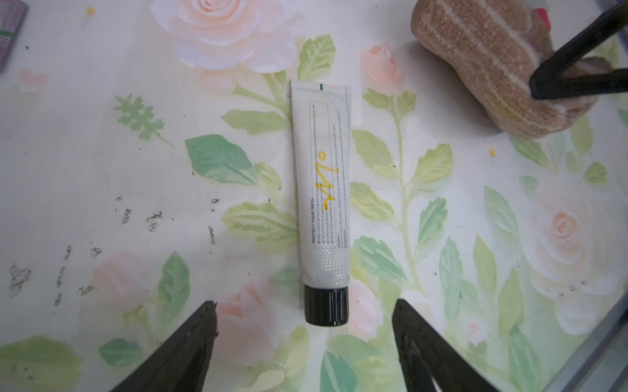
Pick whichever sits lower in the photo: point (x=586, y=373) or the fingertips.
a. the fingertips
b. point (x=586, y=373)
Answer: b. point (x=586, y=373)
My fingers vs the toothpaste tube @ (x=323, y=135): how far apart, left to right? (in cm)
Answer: 1.1 centimetres to the right
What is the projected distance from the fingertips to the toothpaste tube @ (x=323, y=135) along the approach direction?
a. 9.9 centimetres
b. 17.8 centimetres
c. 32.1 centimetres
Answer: a. 9.9 centimetres
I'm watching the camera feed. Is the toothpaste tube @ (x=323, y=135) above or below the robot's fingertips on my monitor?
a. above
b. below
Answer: a. above
